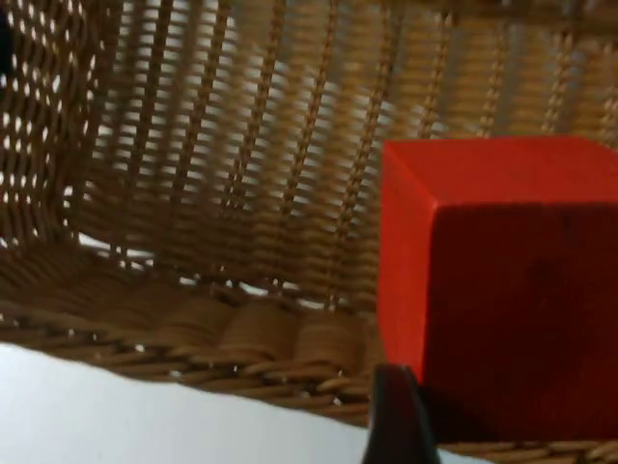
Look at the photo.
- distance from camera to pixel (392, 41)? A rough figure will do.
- 10 inches
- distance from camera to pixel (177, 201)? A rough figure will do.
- 11 inches
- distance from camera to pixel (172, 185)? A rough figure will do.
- 11 inches
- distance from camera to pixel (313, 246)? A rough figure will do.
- 10 inches
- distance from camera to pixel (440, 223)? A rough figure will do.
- 4 inches
